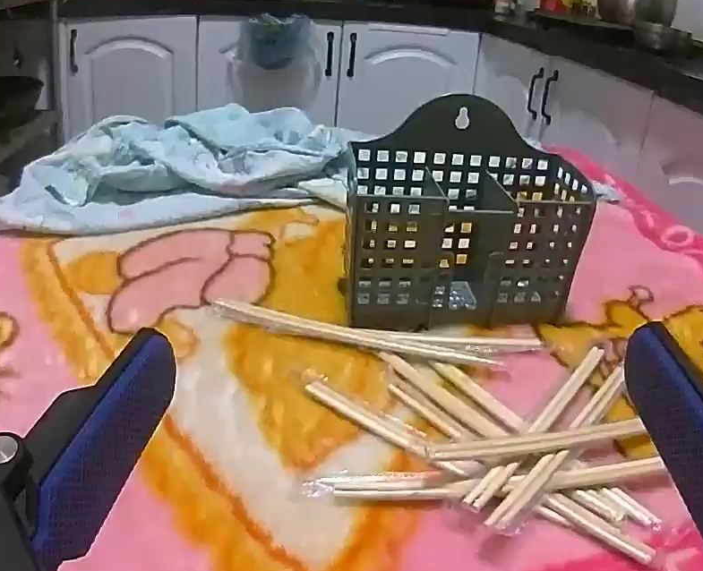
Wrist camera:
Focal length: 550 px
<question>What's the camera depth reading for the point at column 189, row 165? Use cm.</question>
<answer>That's 58.2 centimeters.</answer>
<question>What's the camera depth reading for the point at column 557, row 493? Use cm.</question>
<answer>That's 26.9 centimeters.</answer>
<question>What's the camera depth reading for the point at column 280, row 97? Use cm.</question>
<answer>That's 149.0 centimeters.</answer>
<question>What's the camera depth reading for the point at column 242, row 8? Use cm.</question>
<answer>That's 134.7 centimeters.</answer>
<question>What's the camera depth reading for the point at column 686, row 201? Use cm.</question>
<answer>That's 71.1 centimeters.</answer>
